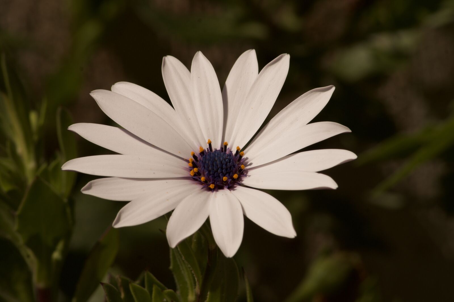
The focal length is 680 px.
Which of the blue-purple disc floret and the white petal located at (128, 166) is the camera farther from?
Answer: The blue-purple disc floret.
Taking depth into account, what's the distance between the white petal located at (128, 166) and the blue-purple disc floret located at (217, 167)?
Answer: ~29 mm.
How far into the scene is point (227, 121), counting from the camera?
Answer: ~167 mm.
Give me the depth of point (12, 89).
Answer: ~170 mm.
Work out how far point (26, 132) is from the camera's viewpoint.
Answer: ~176 mm.
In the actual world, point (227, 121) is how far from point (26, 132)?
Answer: ~53 mm.
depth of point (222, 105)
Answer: ~161 mm.
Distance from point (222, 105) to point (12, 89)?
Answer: ~53 mm.
